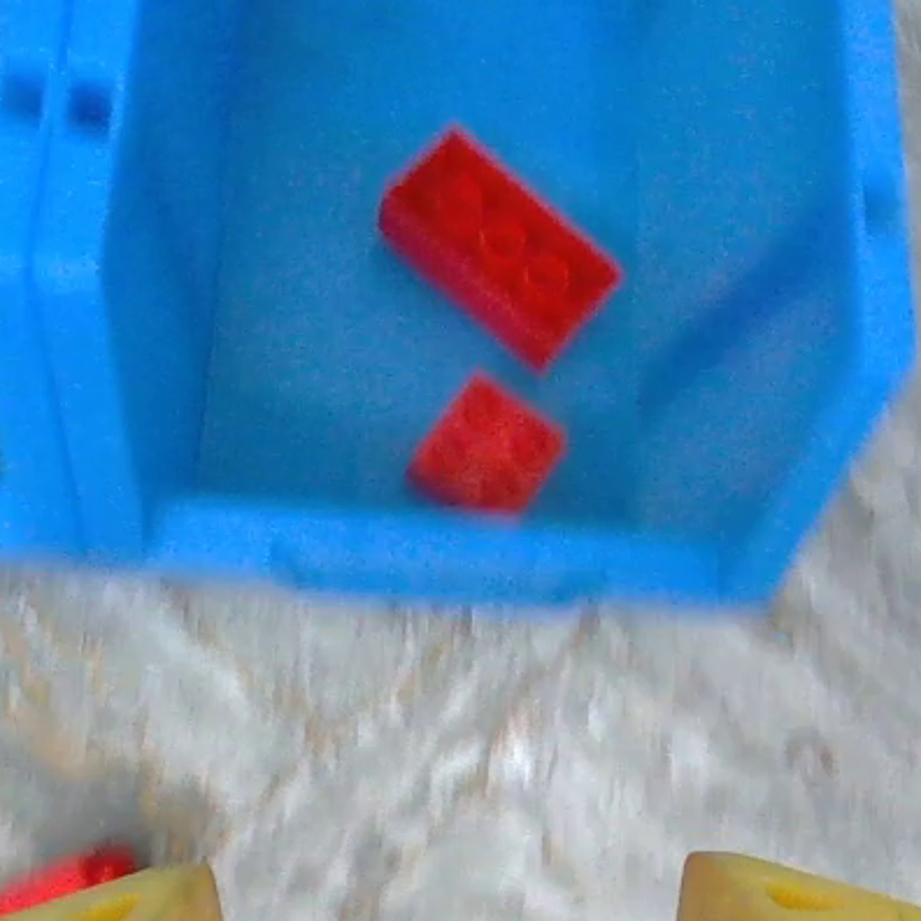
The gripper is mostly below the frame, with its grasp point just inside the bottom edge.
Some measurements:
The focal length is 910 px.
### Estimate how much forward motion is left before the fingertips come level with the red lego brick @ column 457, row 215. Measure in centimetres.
19.8 cm

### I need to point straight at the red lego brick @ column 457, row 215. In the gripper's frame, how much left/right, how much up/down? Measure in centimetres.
right by 0.4 cm, up by 5.1 cm

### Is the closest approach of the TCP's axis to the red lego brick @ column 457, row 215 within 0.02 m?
nope

